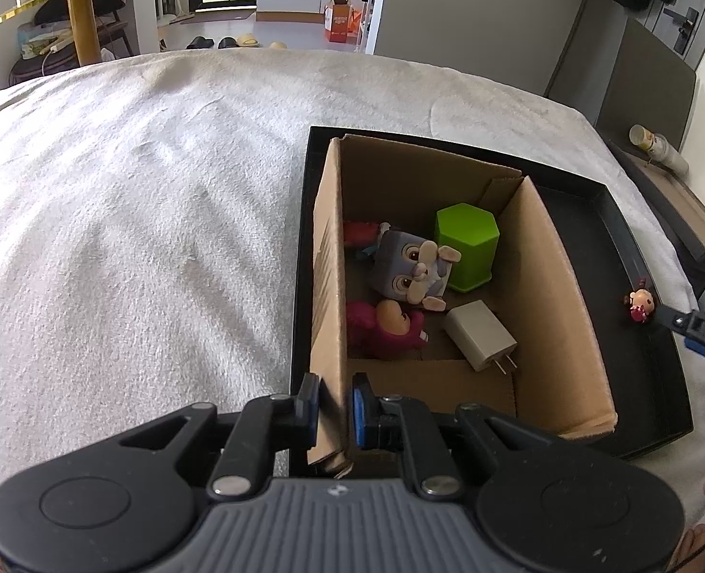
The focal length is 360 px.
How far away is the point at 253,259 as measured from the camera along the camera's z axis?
0.918 feet

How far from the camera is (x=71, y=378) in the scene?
0.203 metres

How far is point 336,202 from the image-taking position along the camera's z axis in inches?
6.93

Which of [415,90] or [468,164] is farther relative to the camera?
[415,90]

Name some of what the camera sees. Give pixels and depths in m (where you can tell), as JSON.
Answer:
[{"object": "white charger", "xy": [480, 333], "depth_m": 0.235}, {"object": "black tray", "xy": [647, 282]}, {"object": "grey rabbit cube toy", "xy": [410, 267], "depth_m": 0.225}, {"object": "pink bear toy", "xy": [384, 328], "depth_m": 0.219}, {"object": "white blanket", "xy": [125, 216], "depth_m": 0.292}, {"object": "cardboard box", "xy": [551, 282], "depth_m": 0.211}]

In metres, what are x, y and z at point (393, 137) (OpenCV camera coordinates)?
(0.045, -0.158, 0.356)

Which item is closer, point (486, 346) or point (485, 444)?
point (485, 444)

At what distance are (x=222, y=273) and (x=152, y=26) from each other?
1.804 m

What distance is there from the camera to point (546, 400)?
20.1 cm

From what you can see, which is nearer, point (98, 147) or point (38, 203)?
point (38, 203)

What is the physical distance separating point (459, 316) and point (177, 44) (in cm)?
240.7

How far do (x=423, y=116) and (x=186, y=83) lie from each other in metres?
0.399

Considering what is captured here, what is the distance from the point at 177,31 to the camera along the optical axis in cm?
185.3

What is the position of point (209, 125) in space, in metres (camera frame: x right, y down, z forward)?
(-0.183, -0.210, 0.403)

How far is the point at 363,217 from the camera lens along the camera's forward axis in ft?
0.908

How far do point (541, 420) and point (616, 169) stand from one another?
1.885 ft

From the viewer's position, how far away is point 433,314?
10.13 inches

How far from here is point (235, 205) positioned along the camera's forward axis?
1.020ft
